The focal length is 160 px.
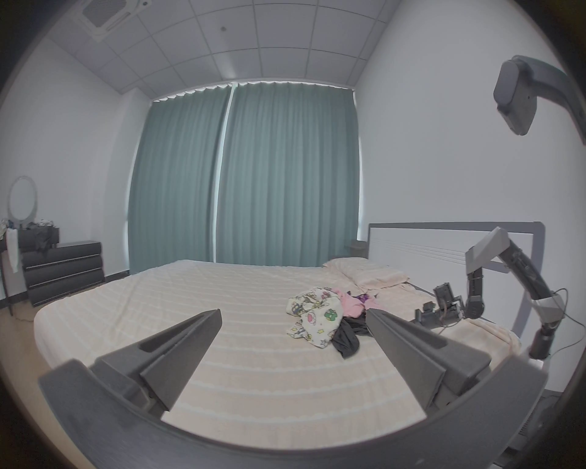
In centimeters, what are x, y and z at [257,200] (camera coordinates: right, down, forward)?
(-41.0, -40.6, 183.0)

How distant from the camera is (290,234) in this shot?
1875 millimetres

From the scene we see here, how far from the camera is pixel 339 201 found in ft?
6.242

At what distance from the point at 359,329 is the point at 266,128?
7.238ft

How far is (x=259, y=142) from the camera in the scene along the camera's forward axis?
5.874 feet

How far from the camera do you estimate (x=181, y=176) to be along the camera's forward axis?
5.775 ft

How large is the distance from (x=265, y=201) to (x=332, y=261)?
1008mm

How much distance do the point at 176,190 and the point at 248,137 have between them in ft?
3.842

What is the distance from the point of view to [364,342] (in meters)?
0.458

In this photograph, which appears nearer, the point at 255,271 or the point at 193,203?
the point at 255,271

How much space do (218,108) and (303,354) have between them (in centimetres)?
272.2

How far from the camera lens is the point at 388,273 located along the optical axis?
997 mm

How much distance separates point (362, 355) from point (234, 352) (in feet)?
1.317

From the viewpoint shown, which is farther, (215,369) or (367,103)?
(367,103)

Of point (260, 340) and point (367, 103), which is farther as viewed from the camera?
point (367, 103)

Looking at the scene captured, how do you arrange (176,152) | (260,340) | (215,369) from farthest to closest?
1. (176,152)
2. (260,340)
3. (215,369)

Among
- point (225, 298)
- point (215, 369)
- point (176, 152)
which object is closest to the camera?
point (215, 369)

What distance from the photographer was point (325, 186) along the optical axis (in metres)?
1.873

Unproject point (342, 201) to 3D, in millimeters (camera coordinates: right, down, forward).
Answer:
(627, -405, 1907)

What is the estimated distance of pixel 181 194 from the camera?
5.818 ft

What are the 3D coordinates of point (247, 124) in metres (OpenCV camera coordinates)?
(-0.584, -1.426, 1.767)

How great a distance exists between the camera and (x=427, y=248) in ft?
2.656

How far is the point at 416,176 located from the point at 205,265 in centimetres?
191.6
